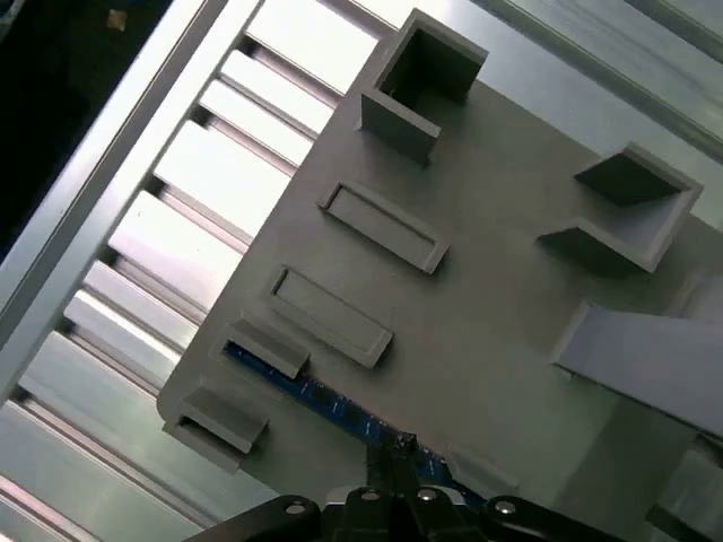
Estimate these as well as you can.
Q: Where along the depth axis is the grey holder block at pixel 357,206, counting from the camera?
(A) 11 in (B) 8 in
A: (B)
